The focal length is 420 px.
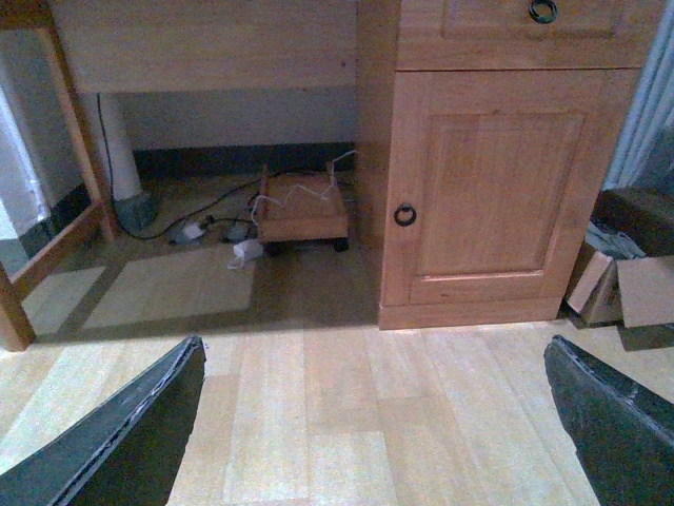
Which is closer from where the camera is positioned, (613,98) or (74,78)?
(613,98)

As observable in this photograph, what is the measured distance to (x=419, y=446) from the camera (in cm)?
68.7

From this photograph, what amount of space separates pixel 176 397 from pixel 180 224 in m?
1.460

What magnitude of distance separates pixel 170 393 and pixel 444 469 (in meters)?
0.673

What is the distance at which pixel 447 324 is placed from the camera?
934 millimetres

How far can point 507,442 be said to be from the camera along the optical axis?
0.689 meters

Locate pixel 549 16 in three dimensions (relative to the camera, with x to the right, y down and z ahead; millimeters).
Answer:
(323, -369, 633)

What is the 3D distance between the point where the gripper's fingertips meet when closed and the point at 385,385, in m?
0.740

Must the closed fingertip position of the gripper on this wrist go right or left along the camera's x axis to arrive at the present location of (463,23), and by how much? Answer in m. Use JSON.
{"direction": "right", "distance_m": 0.185}

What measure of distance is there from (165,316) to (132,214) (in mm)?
542

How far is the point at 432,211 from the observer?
797mm

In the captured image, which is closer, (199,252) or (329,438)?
(329,438)

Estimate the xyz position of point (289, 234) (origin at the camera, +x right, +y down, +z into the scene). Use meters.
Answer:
(-0.147, -0.072, 1.282)

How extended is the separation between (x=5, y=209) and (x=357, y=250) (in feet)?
2.995

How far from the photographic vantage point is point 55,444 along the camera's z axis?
0.065 m

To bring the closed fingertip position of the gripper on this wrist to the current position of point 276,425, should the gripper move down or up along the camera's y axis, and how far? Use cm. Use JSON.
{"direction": "down", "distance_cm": 26.7}

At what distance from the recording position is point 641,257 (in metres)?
0.841

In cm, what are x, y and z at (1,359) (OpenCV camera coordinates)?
(-70.7, 21.5, 87.5)

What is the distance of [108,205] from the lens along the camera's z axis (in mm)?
1285

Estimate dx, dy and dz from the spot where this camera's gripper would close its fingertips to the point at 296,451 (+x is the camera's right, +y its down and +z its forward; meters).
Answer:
(-0.075, 0.294, 0.581)

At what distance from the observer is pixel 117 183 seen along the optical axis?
133.5 centimetres

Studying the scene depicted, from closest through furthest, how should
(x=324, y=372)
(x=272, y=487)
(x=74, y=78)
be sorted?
1. (x=272, y=487)
2. (x=324, y=372)
3. (x=74, y=78)

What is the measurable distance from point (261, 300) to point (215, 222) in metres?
0.514

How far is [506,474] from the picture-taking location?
64.2cm

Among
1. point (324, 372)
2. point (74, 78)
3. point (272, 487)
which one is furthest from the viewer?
point (74, 78)

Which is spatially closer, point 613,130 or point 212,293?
point 613,130

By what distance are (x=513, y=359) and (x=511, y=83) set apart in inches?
20.74
